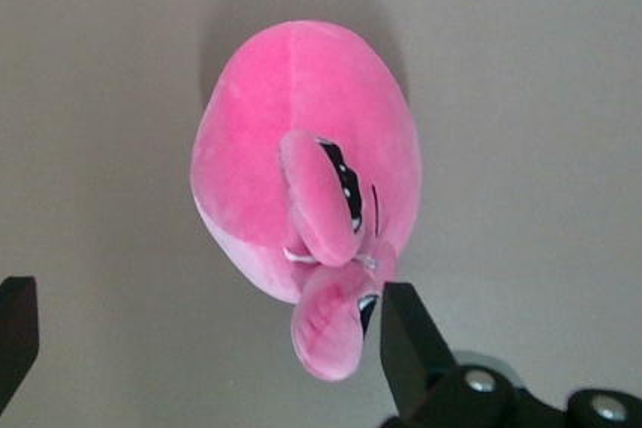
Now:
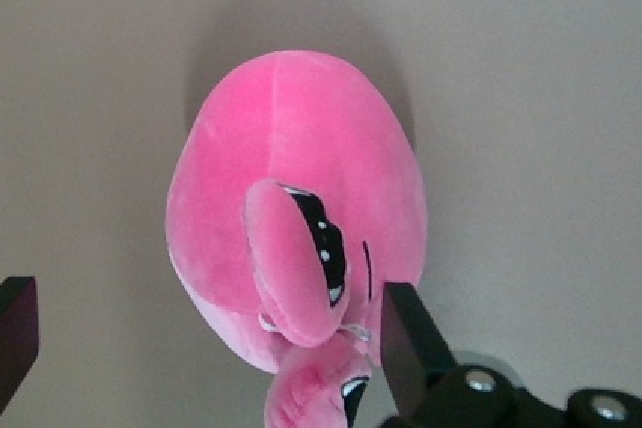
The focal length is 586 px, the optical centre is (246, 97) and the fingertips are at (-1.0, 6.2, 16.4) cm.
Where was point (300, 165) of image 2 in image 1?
[318, 120]
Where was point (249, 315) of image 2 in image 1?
[274, 248]
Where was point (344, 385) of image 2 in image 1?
[360, 300]
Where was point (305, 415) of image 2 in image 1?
[329, 324]
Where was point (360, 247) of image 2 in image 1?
[370, 190]
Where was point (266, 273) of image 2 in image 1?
[305, 204]
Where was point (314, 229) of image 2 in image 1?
[338, 171]
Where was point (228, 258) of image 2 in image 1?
[256, 201]
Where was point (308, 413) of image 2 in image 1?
[331, 322]
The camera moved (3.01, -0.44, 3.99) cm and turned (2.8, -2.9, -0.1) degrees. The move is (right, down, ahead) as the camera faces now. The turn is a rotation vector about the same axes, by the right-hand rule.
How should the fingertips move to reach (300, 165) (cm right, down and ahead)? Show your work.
Match in image 1: (318, 120)
Lens distortion: small
Without the rotation = (318, 120) rotated by (-2.8, 2.9, 0.1) degrees = (349, 149)
Shift in x = 349 − 300 = 49 px
Pixels from centre = 349 − 246 = 103 px
Depth = (focal length × move right − pixels from centre × move ahead) ÷ shift = (586 × 3.01 − 103 × 3.99) ÷ 49 = (1763.86 − 410.97) ÷ 49 = 1352.89 ÷ 49 = 27.6 cm
Right of the camera = (x − centre x) × depth ÷ focal length = (300 − 246) × 27.6 ÷ 586 = 2.5 cm
Down from the camera = (y − centre y) × depth ÷ focal length = (165 − 97) × 27.6 ÷ 586 = 3.2 cm
Offset = (right, down, depth) − fingertips = (2.5, 3.2, 27.6) − (-1.0, 6.2, 16.4) = (3.5, -3.0, 11.2) cm
Between the fingers? no
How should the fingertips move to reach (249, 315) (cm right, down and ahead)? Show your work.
Match in image 1: (274, 248)
Lens distortion: small
Without the rotation = (274, 248) rotated by (-2.8, 2.9, 0.1) degrees = (304, 280)
Shift in x = 304 − 249 = 55 px
Pixels from centre = 304 − 246 = 58 px
Depth = (focal length × move right − pixels from centre × move ahead) ÷ shift = (586 × 3.01 − 58 × 3.99) ÷ 55 = (1763.86 − 231.42) ÷ 55 = 1532.44 ÷ 55 = 27.9 cm
Right of the camera = (x − centre x) × depth ÷ focal length = (249 − 246) × 27.9 ÷ 586 = 0.1 cm
Down from the camera = (y − centre y) × depth ÷ focal length = (315 − 97) × 27.9 ÷ 586 = 10.4 cm
Offset = (right, down, depth) − fingertips = (0.1, 10.4, 27.9) − (-1.0, 6.2, 16.4) = (1.1, 4.2, 11.5) cm
Between the fingers? no
